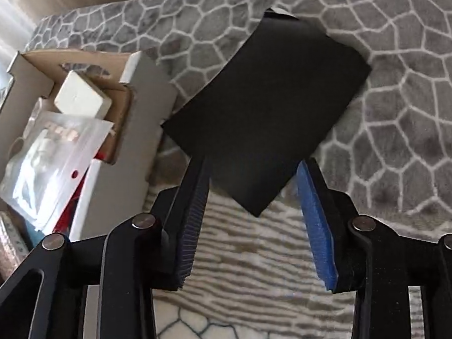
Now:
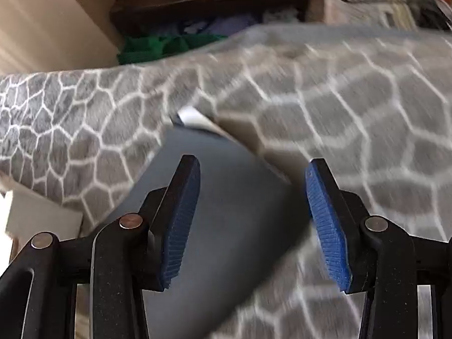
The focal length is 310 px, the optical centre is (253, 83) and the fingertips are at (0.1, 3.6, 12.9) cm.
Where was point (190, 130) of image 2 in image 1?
[280, 17]
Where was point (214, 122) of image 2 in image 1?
[293, 16]
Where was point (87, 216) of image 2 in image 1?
[181, 94]
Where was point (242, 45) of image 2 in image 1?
out of view
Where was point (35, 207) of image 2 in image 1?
[151, 73]
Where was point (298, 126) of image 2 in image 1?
[351, 21]
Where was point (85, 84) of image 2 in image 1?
[171, 3]
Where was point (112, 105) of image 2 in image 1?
[201, 14]
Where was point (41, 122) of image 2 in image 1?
[124, 35]
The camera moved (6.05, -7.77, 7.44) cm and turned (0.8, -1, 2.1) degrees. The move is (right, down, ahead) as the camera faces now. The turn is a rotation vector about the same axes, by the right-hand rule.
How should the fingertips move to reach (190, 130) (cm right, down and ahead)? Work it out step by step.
In image 1: (280, 17)
Lens distortion: small
With the camera's turn undone = (280, 17) rotated by (-0.8, 1, -2.1) degrees = (283, 20)
Disparity in y = 20 - 130 = -110 px
Pixels from centre = 20 - 83 = -63 px
Depth = (focal length * move down - pixels from centre * move ahead) / disparity = (310 * (-7.77) - (-63) * 7.44) / (-110) = (-2408.7 - (-468.72)) / (-110) = -1939.98 / (-110) = 17.6 cm
Right of the camera = (x - centre x) * depth / focal length = (190 - 253) * 17.6 / 310 = -3.6 cm
Down from the camera = (y - centre y) * depth / focal length = (130 - 83) * 17.6 / 310 = 2.7 cm
Offset = (right, down, depth) - fingertips = (-3.6, 2.7, 17.6) - (0.1, 3.6, 12.9) = (-3.7, -0.9, 4.7) cm
Would closing now pinch that exact spot? no
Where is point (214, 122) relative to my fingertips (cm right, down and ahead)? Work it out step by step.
In image 1: (293, 16)
Lens distortion: small
With the camera's turn undone = (293, 16) rotated by (-0.8, 1, -2.1) degrees = (296, 19)
Disparity in y = 19 - 122 = -103 px
Pixels from centre = 19 - 83 = -64 px
Depth = (focal length * move down - pixels from centre * move ahead) / disparity = (310 * (-7.77) - (-64) * 7.44) / (-103) = (-2408.7 - (-476.16)) / (-103) = -1932.54 / (-103) = 18.8 cm
Right of the camera = (x - centre x) * depth / focal length = (214 - 253) * 18.8 / 310 = -2.4 cm
Down from the camera = (y - centre y) * depth / focal length = (122 - 83) * 18.8 / 310 = 2.4 cm
Offset = (right, down, depth) - fingertips = (-2.4, 2.4, 18.8) - (0.1, 3.6, 12.9) = (-2.5, -1.2, 5.9) cm
Would closing now pinch that exact spot? no
